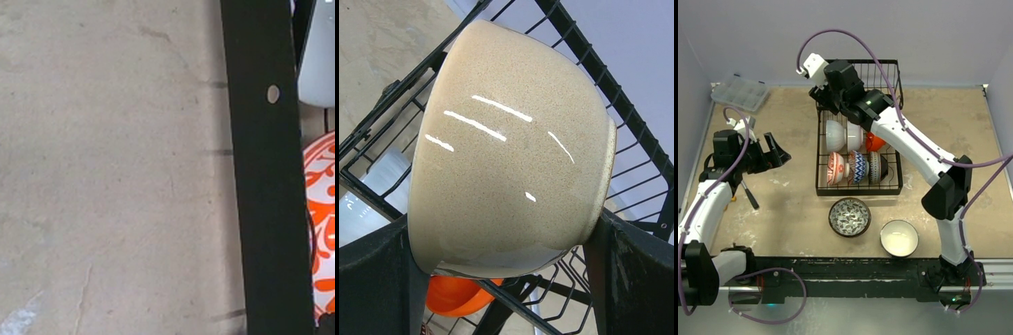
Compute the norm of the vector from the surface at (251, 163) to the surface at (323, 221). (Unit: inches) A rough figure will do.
3 in.

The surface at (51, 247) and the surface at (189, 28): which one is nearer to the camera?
The surface at (51, 247).

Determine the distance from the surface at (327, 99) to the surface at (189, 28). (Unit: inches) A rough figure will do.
3 in.

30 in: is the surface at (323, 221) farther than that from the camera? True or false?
False.

